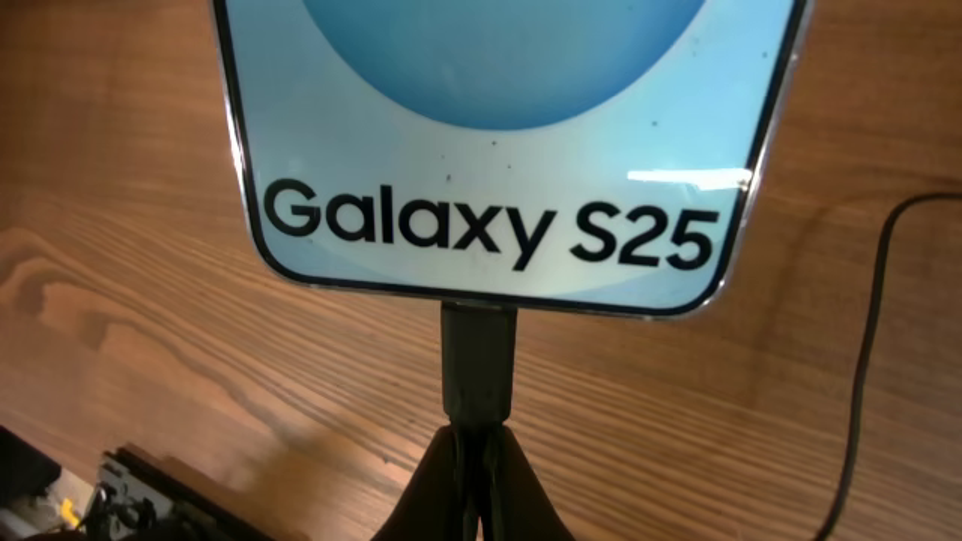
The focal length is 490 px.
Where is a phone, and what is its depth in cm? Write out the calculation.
Location: (499, 149)
Opposite edges: (235, 158), (764, 158)
Apparent span = 764 - 235 = 529 px
Actual span: about 6.7 cm
Depth = focal length * actual span / apparent span = 490 * 6.7 / 529 = 6.2 cm
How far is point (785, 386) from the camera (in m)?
0.28
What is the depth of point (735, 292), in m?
0.29
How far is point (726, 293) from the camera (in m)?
0.30
